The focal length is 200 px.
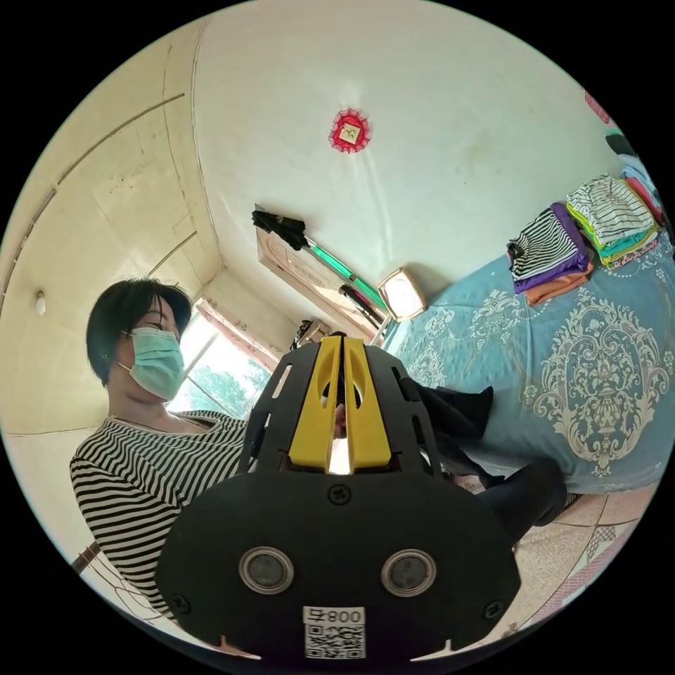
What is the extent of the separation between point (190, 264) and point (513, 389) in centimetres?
409.6

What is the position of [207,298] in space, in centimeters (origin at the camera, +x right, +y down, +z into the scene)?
(-268.4, -88.3, 340.8)

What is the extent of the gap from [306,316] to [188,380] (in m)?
2.834

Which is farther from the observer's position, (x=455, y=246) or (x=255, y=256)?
(x=255, y=256)

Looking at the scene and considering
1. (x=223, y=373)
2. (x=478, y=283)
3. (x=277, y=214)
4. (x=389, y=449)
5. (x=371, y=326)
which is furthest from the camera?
(x=223, y=373)

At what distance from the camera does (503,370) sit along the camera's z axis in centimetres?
55.4

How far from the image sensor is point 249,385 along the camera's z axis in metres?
3.613

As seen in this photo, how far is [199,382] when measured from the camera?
3.386 metres

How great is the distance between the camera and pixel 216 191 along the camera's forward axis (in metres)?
1.822

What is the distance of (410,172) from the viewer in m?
0.837

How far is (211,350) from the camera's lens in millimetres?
3556

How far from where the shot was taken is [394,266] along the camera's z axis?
1532 mm

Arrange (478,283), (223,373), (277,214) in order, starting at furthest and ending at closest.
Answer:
(223,373) > (277,214) > (478,283)

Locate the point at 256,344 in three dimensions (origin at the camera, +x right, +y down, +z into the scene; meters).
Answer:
(-1.593, 0.051, 3.537)

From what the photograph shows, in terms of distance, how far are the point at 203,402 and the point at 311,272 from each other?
3.374 meters

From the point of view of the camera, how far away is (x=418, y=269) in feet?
4.614

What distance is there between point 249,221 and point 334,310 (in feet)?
5.454

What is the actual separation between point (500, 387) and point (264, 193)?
92.26 inches

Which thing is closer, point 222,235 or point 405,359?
point 405,359

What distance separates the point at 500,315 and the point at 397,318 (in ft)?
3.564

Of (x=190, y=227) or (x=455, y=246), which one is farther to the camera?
(x=190, y=227)

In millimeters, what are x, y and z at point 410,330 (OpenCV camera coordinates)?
(550, -94, 1483)

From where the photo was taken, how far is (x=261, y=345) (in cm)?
354.2
